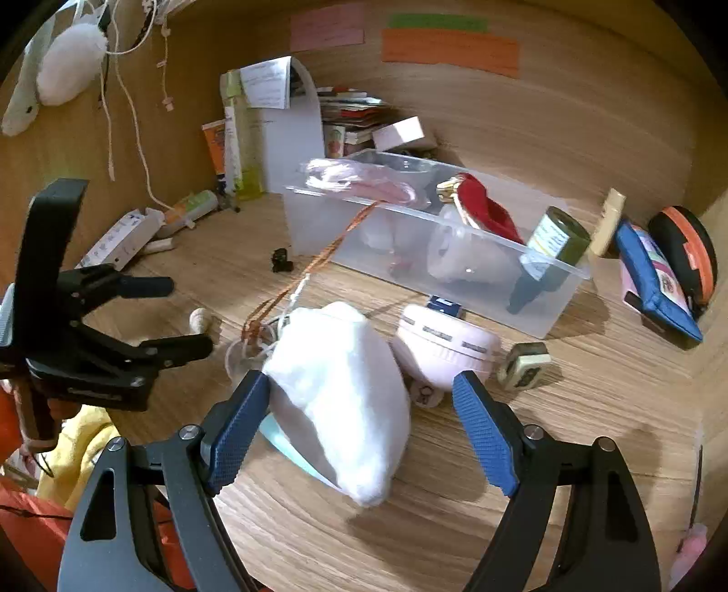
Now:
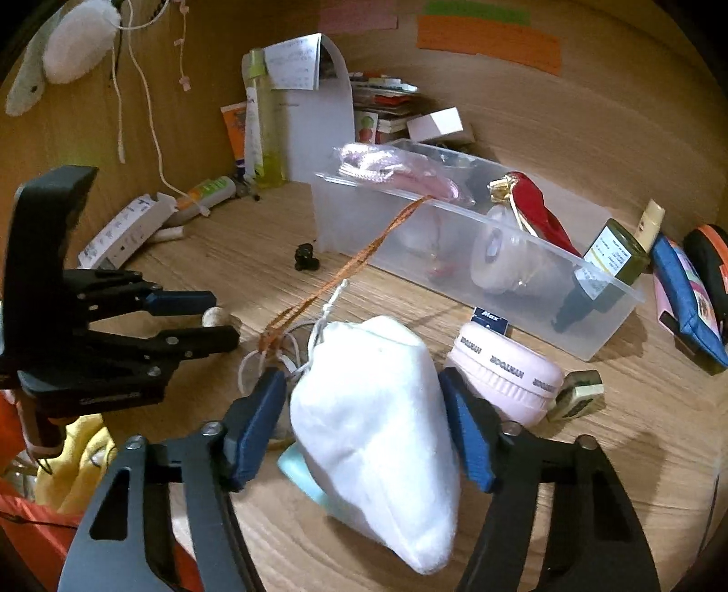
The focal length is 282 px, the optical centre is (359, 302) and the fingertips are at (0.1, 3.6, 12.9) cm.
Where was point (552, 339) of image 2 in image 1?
[506, 321]
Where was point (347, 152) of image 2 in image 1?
[312, 167]
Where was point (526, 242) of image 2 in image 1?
[470, 234]
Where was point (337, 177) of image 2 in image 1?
[304, 189]
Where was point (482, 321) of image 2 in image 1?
[436, 307]
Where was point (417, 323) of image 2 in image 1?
[378, 311]
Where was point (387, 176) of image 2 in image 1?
[345, 186]
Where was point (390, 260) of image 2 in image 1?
[353, 258]
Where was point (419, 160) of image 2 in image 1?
[374, 170]
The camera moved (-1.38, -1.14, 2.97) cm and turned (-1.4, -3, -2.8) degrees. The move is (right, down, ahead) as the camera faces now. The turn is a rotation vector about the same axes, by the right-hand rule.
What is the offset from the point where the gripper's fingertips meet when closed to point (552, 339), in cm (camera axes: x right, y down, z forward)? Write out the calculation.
In image 1: (506, 321)
Lens distortion: too large to triangulate
Depth ~ 17.1 cm
Right of the camera ~ 14.2 cm
Down from the camera ~ 2.7 cm
Offset = (right, down, depth) - fingertips = (14.2, 2.7, 17.1) - (0.1, 3.6, 12.9) = (14.1, -0.9, 4.2) cm
Between the fingers? no
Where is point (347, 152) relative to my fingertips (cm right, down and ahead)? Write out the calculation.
In image 1: (312, 167)
Lens distortion: too large to triangulate
Depth ~ 18.5 cm
Right of the camera ~ -0.9 cm
Down from the camera ~ -11.0 cm
Offset = (right, down, depth) - fingertips = (-0.9, -11.0, 18.5) - (0.1, 3.6, 12.9) = (-1.0, -14.6, 5.6) cm
Between the fingers? no
